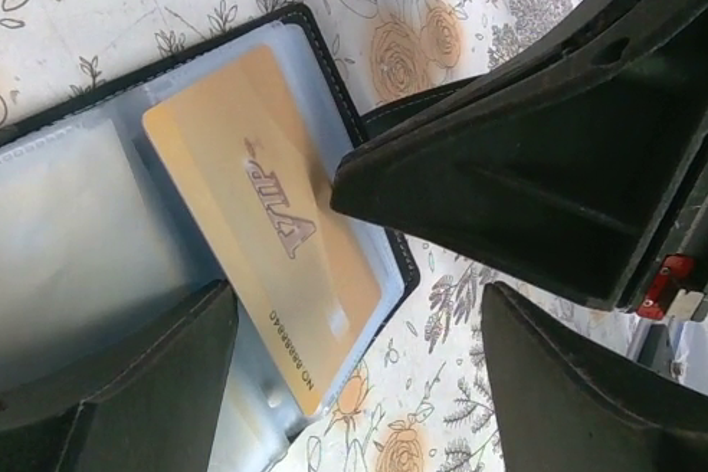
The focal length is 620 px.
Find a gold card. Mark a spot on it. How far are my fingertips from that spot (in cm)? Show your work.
Where the fingertips would meet: pixel (359, 291), depth ≈ 14.9 cm
Gold card: pixel (228, 134), depth ≈ 15.1 cm
Forward = object depth - fingertip depth = 15.1 - 14.9 = 0.2 cm
Right of the fingertips ≈ -3.2 cm
Down from the fingertips ≈ -3.8 cm
Total distance = √(forward² + right² + down²) = √(0.2² + (-3.2)² + (-3.8)²) = 5.0 cm
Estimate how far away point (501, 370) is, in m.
0.128
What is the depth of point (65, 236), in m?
0.128
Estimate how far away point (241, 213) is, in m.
0.150
